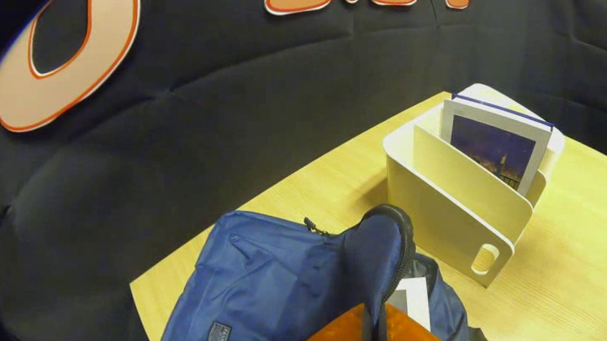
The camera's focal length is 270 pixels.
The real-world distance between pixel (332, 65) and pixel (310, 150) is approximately 205 mm.
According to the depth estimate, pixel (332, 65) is 459 mm from the camera.
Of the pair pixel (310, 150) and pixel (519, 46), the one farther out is pixel (519, 46).
